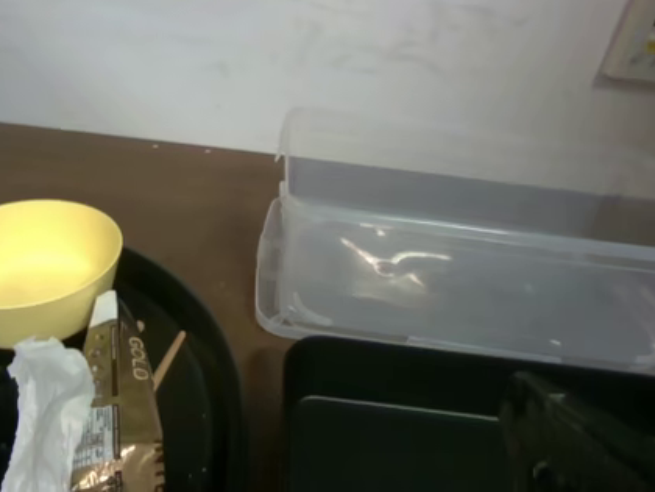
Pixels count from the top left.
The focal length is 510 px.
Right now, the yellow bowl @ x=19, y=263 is 32.5 cm from the gripper tips.
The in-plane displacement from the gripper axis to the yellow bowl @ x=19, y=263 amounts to 17.5 cm left and 11.9 cm down.
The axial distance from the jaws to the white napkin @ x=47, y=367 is 9.9 cm.
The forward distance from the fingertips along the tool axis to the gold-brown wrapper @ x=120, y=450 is 8.4 cm.
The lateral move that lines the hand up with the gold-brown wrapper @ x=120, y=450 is 6.0 cm left.
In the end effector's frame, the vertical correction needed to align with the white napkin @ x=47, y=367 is 8.3 cm down.
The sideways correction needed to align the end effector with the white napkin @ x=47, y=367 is 9.2 cm left.
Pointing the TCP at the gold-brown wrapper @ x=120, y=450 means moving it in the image down.
